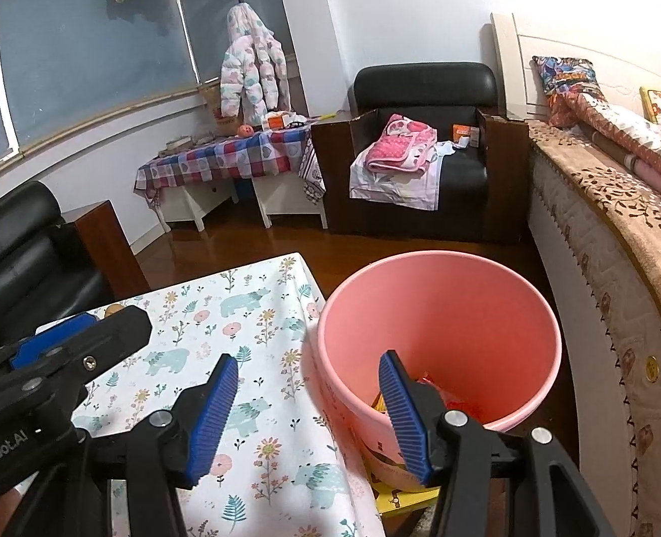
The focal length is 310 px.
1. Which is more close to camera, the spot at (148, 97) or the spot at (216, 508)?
the spot at (216, 508)
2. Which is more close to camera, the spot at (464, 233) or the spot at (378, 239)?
the spot at (464, 233)
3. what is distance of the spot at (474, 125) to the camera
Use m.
around 1.29 meters
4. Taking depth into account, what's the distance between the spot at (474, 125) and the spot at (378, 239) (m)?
around 0.76 meters
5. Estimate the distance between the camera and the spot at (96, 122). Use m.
around 1.30 meters
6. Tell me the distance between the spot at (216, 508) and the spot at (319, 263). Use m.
around 1.18 meters
